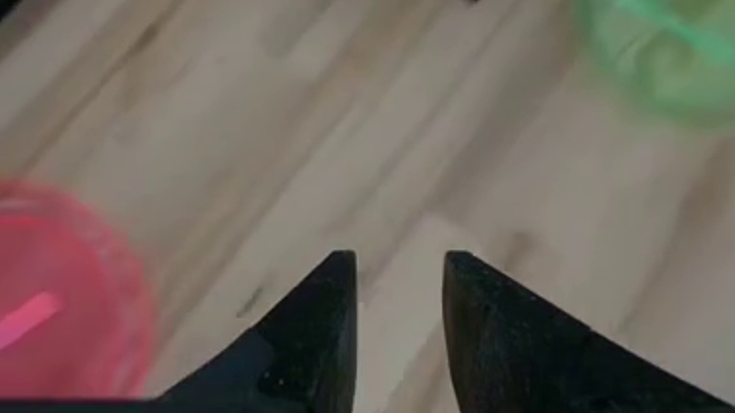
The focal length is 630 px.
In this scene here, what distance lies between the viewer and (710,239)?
0.399 m

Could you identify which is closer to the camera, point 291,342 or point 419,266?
point 291,342

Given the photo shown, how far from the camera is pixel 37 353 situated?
312mm

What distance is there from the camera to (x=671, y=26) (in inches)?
16.34

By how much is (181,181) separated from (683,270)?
30.6 cm

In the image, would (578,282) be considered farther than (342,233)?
Yes

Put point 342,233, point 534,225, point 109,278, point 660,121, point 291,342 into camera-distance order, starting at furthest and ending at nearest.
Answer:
point 660,121
point 534,225
point 342,233
point 109,278
point 291,342

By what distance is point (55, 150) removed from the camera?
12.87 inches

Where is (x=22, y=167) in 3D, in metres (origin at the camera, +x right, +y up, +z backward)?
(-0.181, 0.020, -0.322)

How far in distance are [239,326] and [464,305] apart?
0.261 metres

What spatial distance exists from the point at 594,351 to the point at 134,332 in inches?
11.61

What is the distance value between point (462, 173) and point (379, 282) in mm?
81

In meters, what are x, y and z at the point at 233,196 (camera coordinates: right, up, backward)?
(-0.073, 0.006, -0.343)

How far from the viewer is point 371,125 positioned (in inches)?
14.36

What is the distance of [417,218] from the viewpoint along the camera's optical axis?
36.3cm

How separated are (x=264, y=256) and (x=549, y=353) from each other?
0.926 ft

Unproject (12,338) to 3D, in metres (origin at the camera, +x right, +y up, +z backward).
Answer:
(-0.177, -0.066, -0.310)

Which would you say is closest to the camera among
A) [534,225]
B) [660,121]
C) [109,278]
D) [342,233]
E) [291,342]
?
[291,342]

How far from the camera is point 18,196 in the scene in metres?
0.320

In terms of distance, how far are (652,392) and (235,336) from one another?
29.3 cm

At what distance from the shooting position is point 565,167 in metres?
0.386

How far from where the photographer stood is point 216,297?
33.4 centimetres

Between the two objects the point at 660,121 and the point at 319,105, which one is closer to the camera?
the point at 319,105
